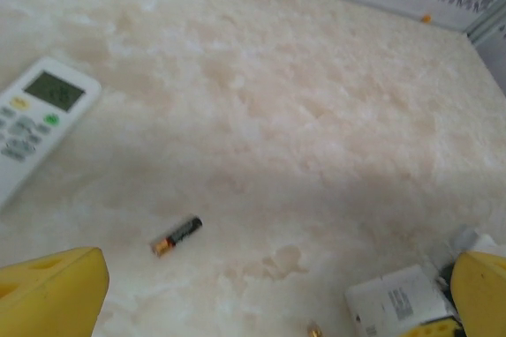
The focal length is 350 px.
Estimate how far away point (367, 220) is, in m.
0.381
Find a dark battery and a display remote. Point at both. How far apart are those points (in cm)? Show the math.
Dark battery: at (177, 235), depth ≈ 27.7 cm
Display remote: at (40, 116), depth ≈ 27.0 cm
Gap in the image plane ≈ 14.3 cm
Depth gap = 27.7 - 27.0 = 0.7 cm
Straight-line distance = √(gap in the image plane² + depth gap²) = √(14.3² + 0.7²) = 14.3 cm
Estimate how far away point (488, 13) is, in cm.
79.2
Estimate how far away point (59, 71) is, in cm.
29.8
